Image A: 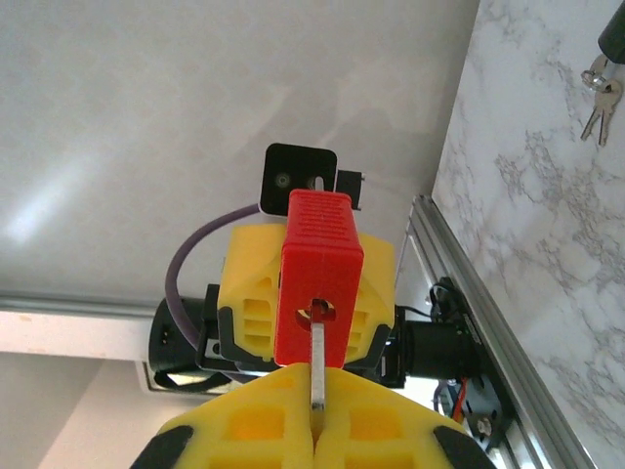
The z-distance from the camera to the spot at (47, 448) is 2.75 meters.
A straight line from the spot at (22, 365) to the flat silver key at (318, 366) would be 3.70 meters long.
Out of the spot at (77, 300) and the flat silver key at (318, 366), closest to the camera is the flat silver key at (318, 366).
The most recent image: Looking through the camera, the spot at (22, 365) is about 2.89 meters away.
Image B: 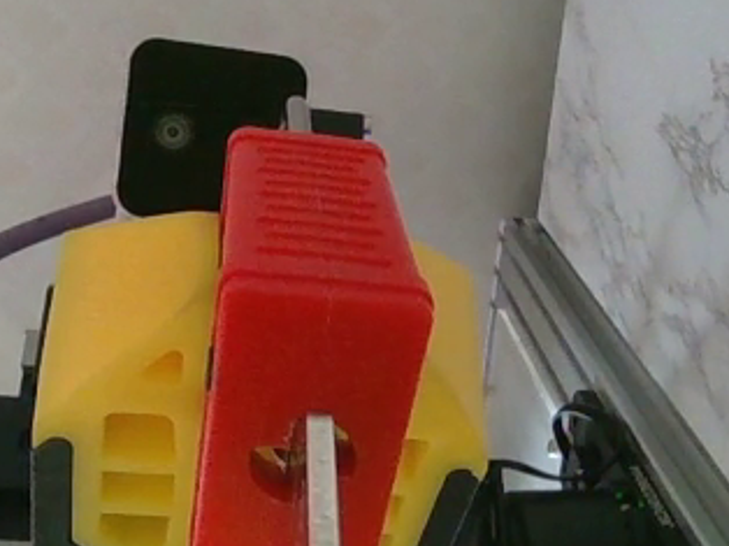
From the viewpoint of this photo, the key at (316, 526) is 0.08 meters away.
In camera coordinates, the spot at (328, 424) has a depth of 0.09 meters.
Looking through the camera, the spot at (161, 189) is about 0.20 meters away.
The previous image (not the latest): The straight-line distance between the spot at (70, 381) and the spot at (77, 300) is 2.90 meters.
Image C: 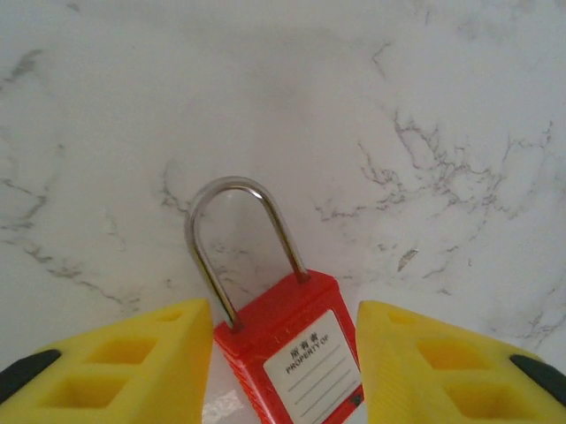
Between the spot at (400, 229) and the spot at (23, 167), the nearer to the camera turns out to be the spot at (23, 167).
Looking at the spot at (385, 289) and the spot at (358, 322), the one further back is the spot at (385, 289).
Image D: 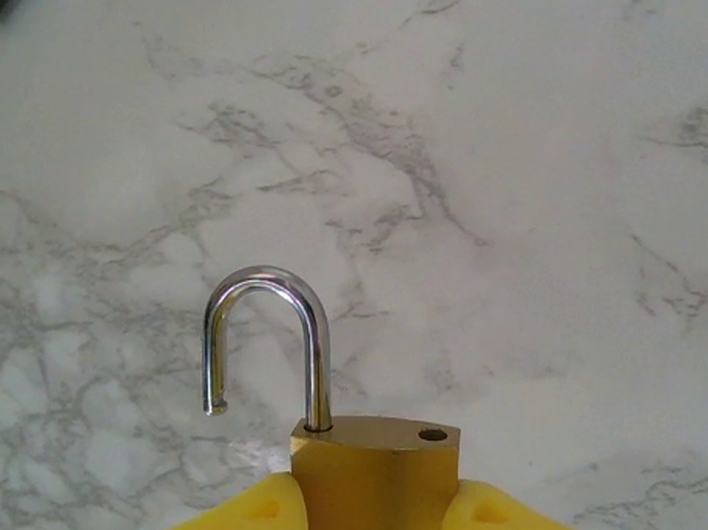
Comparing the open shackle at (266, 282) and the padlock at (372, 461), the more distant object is the open shackle.
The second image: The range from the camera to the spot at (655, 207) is 0.45 meters.
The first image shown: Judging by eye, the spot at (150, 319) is 0.79 meters from the camera.
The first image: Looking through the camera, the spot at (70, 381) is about 3.07 meters away.
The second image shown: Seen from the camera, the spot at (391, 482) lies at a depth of 0.10 meters.
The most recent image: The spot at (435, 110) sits 0.19 meters from the camera.
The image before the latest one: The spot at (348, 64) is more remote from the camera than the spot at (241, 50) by 0.02 meters.
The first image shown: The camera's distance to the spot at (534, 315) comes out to 0.30 meters.
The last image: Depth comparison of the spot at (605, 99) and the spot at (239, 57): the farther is the spot at (239, 57).
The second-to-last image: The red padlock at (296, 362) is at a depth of 0.10 meters.
